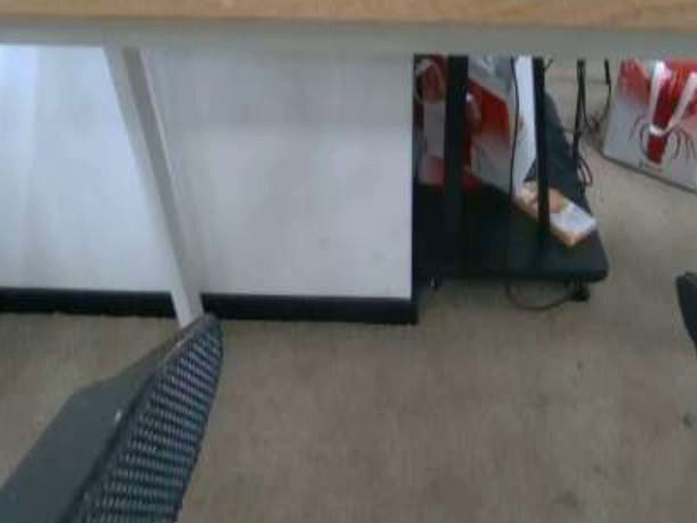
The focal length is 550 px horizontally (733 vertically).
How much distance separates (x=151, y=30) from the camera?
23.3cm

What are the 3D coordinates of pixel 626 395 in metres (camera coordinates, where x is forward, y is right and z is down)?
(0.976, 0.524, 0.189)

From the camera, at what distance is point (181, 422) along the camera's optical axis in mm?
102

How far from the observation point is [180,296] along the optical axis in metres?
1.046

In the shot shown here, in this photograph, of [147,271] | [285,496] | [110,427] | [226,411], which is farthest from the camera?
[147,271]

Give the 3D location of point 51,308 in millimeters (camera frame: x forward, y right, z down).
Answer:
(1207, -612, 74)

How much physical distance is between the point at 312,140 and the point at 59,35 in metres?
0.736

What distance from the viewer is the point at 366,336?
1.118 m

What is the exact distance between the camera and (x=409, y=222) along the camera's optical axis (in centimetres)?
102.7

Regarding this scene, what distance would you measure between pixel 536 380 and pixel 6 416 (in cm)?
97.7

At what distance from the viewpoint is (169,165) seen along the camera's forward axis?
1018 mm

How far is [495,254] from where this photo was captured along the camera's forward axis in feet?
3.749

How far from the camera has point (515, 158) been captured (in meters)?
1.128

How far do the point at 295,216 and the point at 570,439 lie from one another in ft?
1.908

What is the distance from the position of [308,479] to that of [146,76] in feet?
1.860

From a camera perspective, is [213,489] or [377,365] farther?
[377,365]

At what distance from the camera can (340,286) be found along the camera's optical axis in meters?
1.112

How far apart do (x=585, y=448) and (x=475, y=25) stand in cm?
85.4

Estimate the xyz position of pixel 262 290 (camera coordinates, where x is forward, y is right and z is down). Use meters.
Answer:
(1.136, -0.166, 0.047)

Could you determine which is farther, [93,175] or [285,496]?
[93,175]

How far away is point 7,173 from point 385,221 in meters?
0.700

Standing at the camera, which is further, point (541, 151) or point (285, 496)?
point (541, 151)

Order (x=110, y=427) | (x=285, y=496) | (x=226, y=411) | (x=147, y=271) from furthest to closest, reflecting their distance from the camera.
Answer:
(x=147, y=271), (x=226, y=411), (x=285, y=496), (x=110, y=427)
